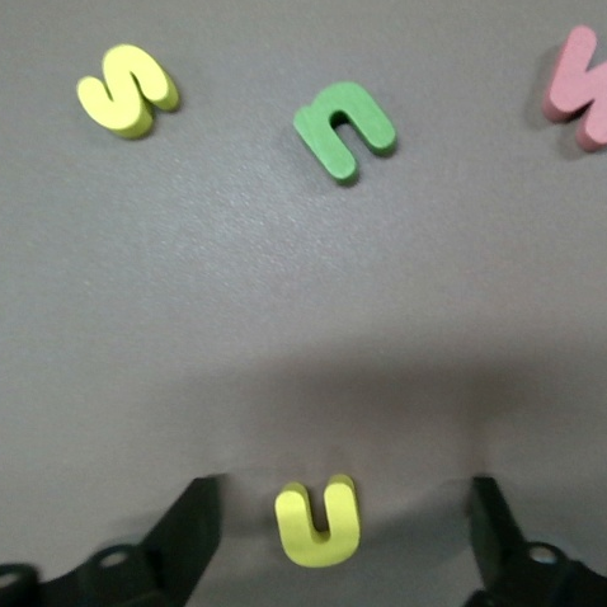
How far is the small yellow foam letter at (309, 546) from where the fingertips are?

approximately 2.3 cm

